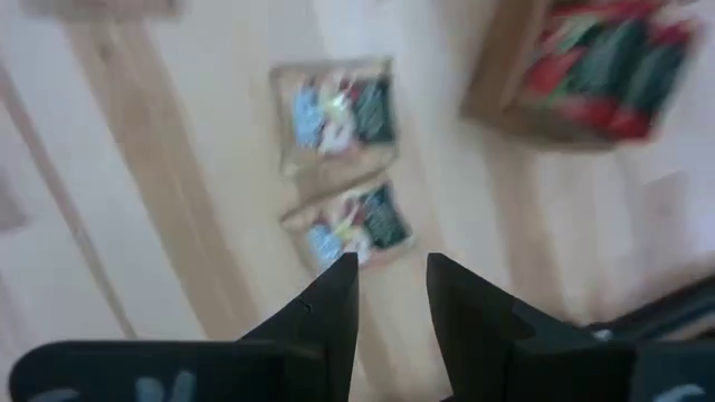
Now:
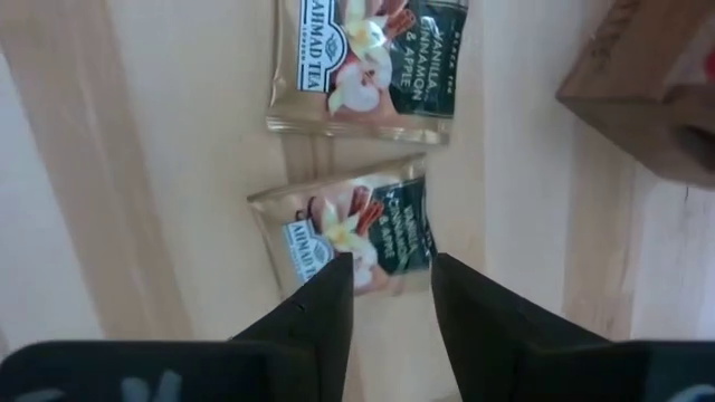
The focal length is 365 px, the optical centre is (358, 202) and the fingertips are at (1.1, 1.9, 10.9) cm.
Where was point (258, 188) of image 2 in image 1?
[285, 211]
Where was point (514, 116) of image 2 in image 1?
[435, 134]
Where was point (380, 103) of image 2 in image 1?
[350, 143]
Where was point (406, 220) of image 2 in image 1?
[384, 211]
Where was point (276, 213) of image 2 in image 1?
[299, 225]
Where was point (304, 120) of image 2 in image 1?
[306, 163]
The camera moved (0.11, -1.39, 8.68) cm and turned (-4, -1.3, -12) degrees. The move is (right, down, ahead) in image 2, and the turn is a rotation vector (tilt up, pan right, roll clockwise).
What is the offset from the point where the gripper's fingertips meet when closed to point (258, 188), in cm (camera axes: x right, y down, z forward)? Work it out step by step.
Same point in image 1: (285, 211)
Lens distortion: small
With the camera's turn undone = (285, 211) rotated by (4, 1.3, 12) degrees = (296, 171)
Shift in x = 296 - 258 = 38 px
Pixels from centre = 296 - 358 = -62 px
Depth = (focal length · move right - pixels from centre · move ahead) / shift = (365 · 0.11 - (-62) · 8.68) / 38 = (40.15 - (-538.16)) / 38 = 578.31 / 38 = 15.2 cm
Right of the camera = (x - centre x) · depth / focal length = (258 - 358) · 15.2 / 365 = -4.2 cm
Down from the camera = (y - centre y) · depth / focal length = (188 - 202) · 15.2 / 365 = -0.6 cm
Offset = (right, down, depth) - fingertips = (-4.2, -0.6, 15.2) - (1.1, 1.9, 10.9) = (-5.3, -2.5, 4.3) cm
Between the fingers? no
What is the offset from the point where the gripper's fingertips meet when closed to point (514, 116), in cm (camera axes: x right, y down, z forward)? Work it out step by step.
Same point in image 1: (435, 134)
Lens distortion: small
With the camera's turn undone = (435, 134) rotated by (4, 1.3, 12) degrees = (460, 126)
Shift in x = 460 - 514 = -54 px
Pixels from centre = 460 - 358 = 102 px
Depth = (focal length · move right - pixels from centre · move ahead) / shift = (365 · 0.11 - 102 · 8.68) / (-54) = (40.15 - 885.36) / (-54) = -845.21 / (-54) = 15.7 cm
Right of the camera = (x - centre x) · depth / focal length = (514 - 358) · 15.7 / 365 = 6.7 cm
Down from the camera = (y - centre y) · depth / focal length = (116 - 202) · 15.7 / 365 = -3.7 cm
Offset = (right, down, depth) - fingertips = (6.7, -3.7, 15.7) - (1.1, 1.9, 10.9) = (5.6, -5.6, 4.8) cm
Between the fingers? no
